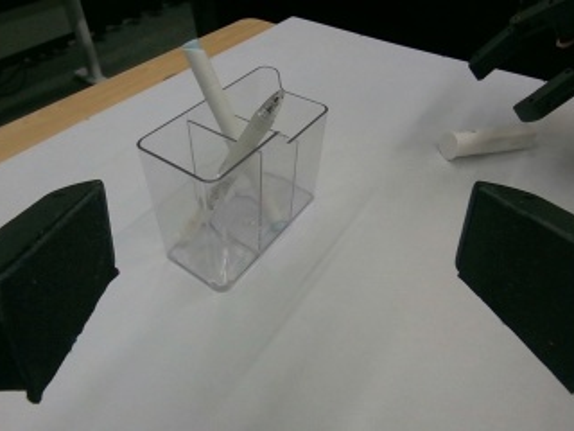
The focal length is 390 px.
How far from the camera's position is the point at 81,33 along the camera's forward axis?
159.6cm

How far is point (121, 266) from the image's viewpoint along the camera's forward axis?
0.910 ft

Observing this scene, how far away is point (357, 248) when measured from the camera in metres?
0.30

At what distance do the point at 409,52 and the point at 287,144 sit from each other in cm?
40.5

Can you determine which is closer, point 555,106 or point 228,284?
point 228,284

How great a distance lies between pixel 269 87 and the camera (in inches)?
11.66

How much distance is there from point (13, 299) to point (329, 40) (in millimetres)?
607

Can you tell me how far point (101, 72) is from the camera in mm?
1746

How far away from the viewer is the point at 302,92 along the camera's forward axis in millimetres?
474

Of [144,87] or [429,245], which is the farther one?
[144,87]

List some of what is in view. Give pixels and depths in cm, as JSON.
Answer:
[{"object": "tube", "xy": [488, 140], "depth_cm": 38.2}, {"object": "holder", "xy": [235, 180], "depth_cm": 21.3}]

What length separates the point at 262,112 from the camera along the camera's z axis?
20.0cm

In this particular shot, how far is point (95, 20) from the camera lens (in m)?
2.17

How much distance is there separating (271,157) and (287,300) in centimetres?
9.8

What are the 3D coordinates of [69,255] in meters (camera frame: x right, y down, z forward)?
(-0.043, 0.008, 0.073)

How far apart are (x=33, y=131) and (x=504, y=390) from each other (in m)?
0.50

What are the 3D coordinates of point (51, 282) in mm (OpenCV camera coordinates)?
(-43, 12, 68)

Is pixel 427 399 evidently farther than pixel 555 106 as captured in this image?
No
